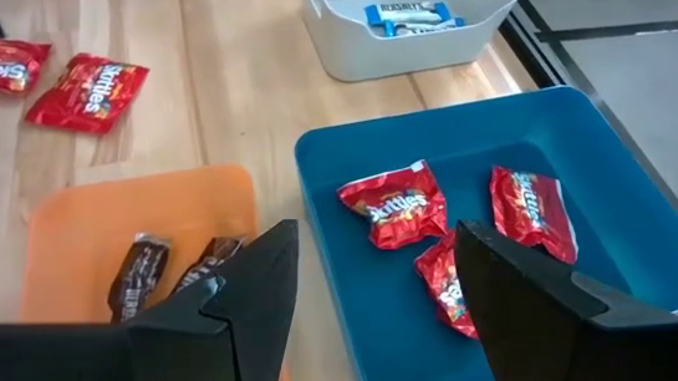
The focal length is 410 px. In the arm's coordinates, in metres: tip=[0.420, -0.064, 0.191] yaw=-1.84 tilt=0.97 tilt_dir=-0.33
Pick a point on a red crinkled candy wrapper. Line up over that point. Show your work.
Red crinkled candy wrapper: at (396, 197)
Where the gripper would land: (339, 365)
Offset right in the image ≈ 0.041 m
Offset up in the image ≈ 0.120 m
Image right, in the arm's axes = (cos(yaw), sin(yaw)) = (cos(-1.84), sin(-1.84)) = (-0.266, -0.964)
Image up, in the arm's axes = (-sin(yaw), cos(yaw)) = (0.964, -0.266)
Move = offset right × image right + offset up × image up = 0.041 × (-0.266, -0.964) + 0.120 × (0.964, -0.266) = (0.105, -0.071) m
Goal = tip + move = (0.420, -0.064) + (0.105, -0.071) = (0.525, -0.135) m
Distance to move = √(0.105² + (-0.071)²) = 0.127 m
Already lined up (within 0.02 m)? 0.127 ≥ 0.02, so no
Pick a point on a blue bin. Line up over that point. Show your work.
Blue bin: at (540, 131)
Where the gripper would land: (339, 365)
Offset right in the image ≈ 0.182 m
Offset up in the image ≈ 0.200 m
Image right, in the arm's axes = (cos(yaw), sin(yaw)) = (cos(-1.84), sin(-1.84)) = (-0.266, -0.964)
Image up, in the arm's axes = (-sin(yaw), cos(yaw)) = (0.964, -0.266)
Move = offset right × image right + offset up × image up = 0.182 × (-0.266, -0.964) + 0.200 × (0.964, -0.266) = (0.144, -0.229) m
Goal = tip + move = (0.420, -0.064) + (0.144, -0.229) = (0.564, -0.293) m
Distance to move = √(0.144² + (-0.229)²) = 0.271 m
Already lined up (within 0.02 m)? 0.271 ≥ 0.02, so no
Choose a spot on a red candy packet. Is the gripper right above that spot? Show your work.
Red candy packet: at (434, 263)
Where the gripper would land: (339, 365)
Offset right in the image ≈ 0.068 m
Offset up in the image ≈ 0.067 m
Image right, in the arm's axes = (cos(yaw), sin(yaw)) = (cos(-1.84), sin(-1.84)) = (-0.266, -0.964)
Image up, in the arm's axes = (-sin(yaw), cos(yaw)) = (0.964, -0.266)
Move = offset right × image right + offset up × image up = 0.068 × (-0.266, -0.964) + 0.067 × (0.964, -0.266) = (0.046, -0.083) m
Goal = tip + move = (0.420, -0.064) + (0.046, -0.083) = (0.466, -0.147) m
Distance to move = √(0.046² + (-0.083)²) = 0.095 m
Lined up (within 0.02 m)? 0.095 ≥ 0.02, so no
